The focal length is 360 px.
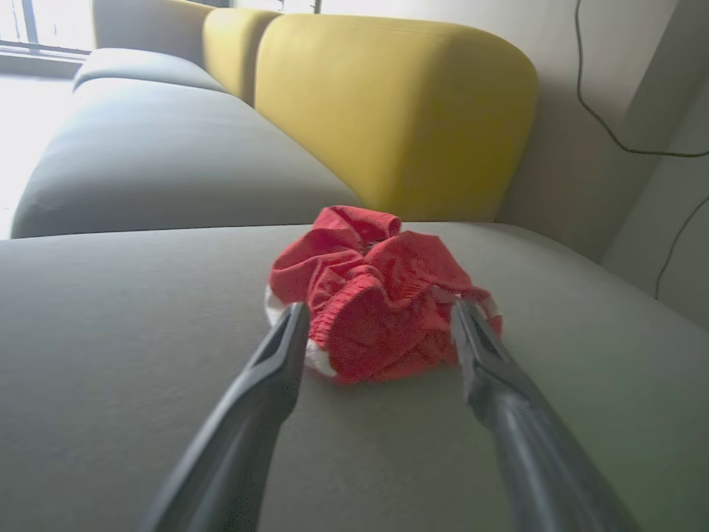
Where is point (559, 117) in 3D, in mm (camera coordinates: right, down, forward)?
(437, -317, 751)

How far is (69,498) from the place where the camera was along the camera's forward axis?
0.571ft

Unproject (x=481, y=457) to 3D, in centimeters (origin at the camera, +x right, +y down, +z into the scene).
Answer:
(8.7, 13.2, 23.7)

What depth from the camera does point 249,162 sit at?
74.0 cm

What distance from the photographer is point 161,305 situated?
302mm

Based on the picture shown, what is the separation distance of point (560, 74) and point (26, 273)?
924 mm

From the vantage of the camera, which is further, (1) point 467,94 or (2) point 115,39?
(2) point 115,39

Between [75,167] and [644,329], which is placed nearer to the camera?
[644,329]

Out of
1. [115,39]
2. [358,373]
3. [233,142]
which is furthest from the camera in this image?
[115,39]

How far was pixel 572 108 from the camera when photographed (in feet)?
2.377

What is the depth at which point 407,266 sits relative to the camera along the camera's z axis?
289mm

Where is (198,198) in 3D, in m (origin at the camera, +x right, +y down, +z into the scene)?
(-0.255, -0.110, 0.609)

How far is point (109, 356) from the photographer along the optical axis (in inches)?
9.80

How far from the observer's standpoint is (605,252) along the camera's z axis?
0.917 m

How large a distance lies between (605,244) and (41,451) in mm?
1091

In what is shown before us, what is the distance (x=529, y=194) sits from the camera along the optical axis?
82.9 centimetres

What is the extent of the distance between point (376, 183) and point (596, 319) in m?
0.507

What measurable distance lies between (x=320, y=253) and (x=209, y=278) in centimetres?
11.9

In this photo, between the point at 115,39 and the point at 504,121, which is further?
the point at 115,39

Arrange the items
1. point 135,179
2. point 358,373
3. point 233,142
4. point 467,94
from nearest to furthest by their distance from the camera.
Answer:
point 358,373 < point 135,179 < point 467,94 < point 233,142

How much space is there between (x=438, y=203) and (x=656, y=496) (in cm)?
62.0

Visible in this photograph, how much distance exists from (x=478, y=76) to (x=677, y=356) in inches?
22.15

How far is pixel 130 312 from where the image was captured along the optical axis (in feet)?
0.946
